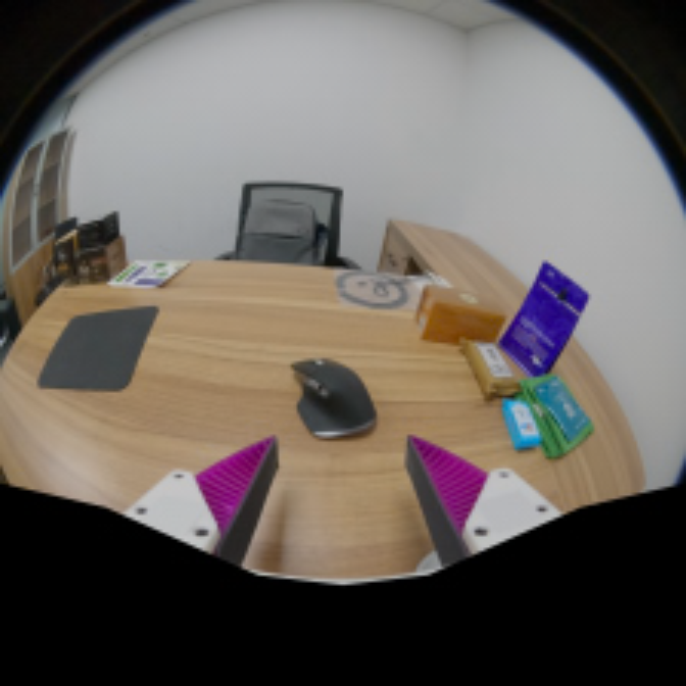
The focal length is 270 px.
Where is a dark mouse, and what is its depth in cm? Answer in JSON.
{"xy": [335, 402], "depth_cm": 27.3}
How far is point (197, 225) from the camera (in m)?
1.48
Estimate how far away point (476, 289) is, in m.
0.69
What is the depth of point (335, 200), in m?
1.00
